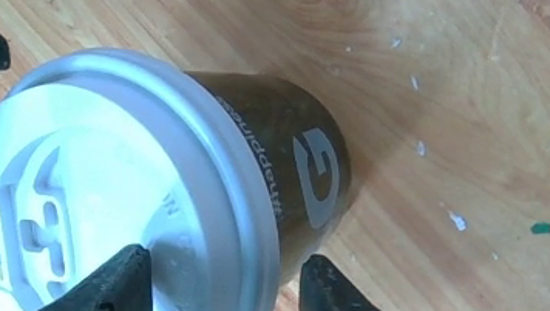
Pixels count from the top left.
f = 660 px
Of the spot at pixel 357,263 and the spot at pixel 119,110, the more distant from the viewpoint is the spot at pixel 357,263.
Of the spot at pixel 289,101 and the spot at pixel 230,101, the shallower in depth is the spot at pixel 230,101.
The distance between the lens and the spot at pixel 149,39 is 26 centimeters.
